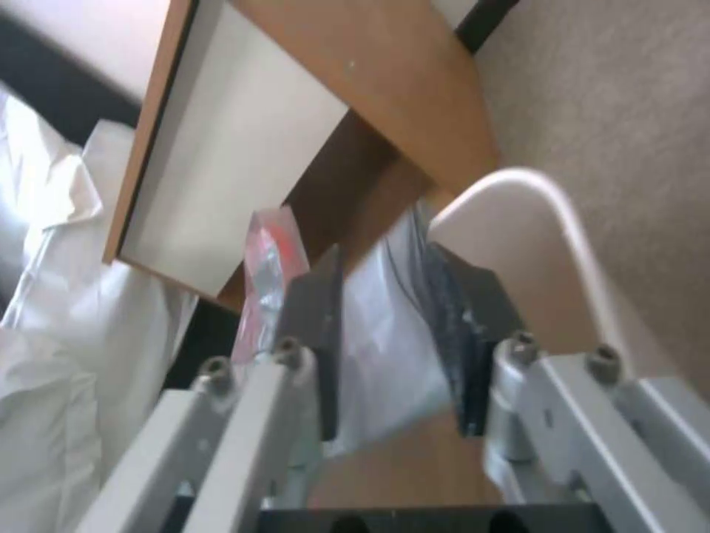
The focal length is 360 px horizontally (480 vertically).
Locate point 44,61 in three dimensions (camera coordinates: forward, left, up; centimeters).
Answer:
(63.3, 55.2, 27.1)

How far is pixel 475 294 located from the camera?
0.326 feet

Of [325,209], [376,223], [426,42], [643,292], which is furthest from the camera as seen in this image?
[325,209]

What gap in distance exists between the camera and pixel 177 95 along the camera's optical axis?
35.2cm

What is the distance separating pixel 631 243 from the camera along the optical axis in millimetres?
378

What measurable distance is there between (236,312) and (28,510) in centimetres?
31.7

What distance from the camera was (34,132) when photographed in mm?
579

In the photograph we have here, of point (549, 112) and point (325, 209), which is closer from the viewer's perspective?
point (549, 112)

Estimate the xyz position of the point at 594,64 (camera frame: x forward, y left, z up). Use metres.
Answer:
(0.467, -0.315, 0.198)

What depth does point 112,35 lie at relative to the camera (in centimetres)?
62.9

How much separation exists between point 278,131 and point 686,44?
45.0 centimetres

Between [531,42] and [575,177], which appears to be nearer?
[575,177]

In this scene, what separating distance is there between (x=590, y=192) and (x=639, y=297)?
112 millimetres

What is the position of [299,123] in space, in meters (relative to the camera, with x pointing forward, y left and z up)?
(0.379, 0.058, 0.112)

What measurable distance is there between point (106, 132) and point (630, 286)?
0.823 metres

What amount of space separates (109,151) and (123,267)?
6.80 inches

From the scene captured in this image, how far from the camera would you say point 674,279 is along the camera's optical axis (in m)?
0.341

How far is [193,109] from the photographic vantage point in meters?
0.365

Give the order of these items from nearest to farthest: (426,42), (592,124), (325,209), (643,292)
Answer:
(643,292) < (592,124) < (426,42) < (325,209)

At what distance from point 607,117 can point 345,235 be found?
0.462 metres

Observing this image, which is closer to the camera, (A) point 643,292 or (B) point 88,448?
(A) point 643,292

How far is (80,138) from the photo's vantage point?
66.5cm

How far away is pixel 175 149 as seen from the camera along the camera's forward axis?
1.310 feet
